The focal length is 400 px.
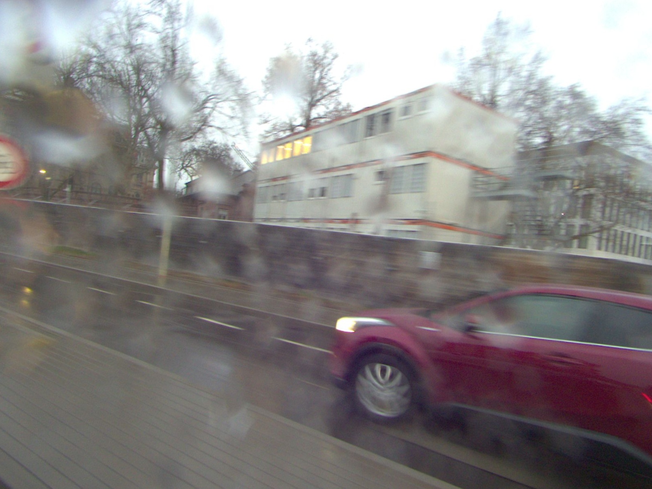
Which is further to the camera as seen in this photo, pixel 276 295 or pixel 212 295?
pixel 276 295

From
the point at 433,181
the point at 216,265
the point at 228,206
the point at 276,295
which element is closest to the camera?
the point at 276,295

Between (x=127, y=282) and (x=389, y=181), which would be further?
(x=389, y=181)

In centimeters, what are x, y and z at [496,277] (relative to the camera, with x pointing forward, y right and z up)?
(999, 418, -78)

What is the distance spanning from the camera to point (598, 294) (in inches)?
410

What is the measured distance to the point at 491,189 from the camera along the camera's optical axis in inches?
761

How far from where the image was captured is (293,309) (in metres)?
9.77

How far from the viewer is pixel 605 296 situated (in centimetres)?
1050

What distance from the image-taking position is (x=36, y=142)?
466 cm

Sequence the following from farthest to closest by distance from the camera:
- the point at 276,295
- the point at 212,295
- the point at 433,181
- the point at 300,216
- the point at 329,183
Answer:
the point at 300,216, the point at 329,183, the point at 433,181, the point at 276,295, the point at 212,295

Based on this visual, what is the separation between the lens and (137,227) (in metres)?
16.8

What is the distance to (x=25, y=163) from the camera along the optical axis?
464cm

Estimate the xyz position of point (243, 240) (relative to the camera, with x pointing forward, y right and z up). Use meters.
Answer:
(13.93, -2.90, 0.14)

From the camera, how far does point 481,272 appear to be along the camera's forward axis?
32.9ft

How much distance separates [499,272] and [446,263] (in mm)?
1277

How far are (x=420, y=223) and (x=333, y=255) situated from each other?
20.9 feet

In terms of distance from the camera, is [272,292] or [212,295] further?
[272,292]

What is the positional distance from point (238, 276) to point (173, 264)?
11.1 ft

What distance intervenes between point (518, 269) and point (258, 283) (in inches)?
309

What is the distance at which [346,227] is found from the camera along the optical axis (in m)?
21.3

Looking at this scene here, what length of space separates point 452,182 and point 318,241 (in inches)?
327

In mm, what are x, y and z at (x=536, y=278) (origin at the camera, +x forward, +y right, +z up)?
(9788, 5058, -792)

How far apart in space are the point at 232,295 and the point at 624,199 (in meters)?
39.2
